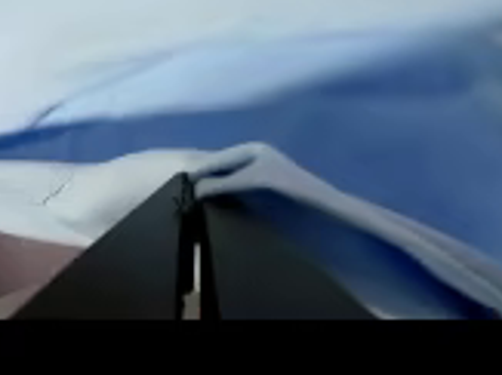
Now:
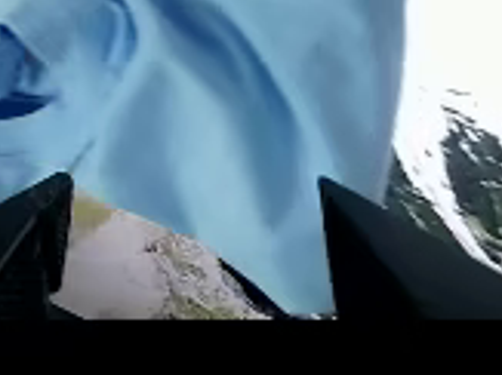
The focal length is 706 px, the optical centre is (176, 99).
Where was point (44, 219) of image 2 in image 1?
on the gripper
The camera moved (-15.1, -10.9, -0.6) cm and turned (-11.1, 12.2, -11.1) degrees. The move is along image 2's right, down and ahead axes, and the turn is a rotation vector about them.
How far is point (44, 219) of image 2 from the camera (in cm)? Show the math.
Match in image 1: it moves with the camera, so can't triangulate
Depth ≈ 14.4 cm
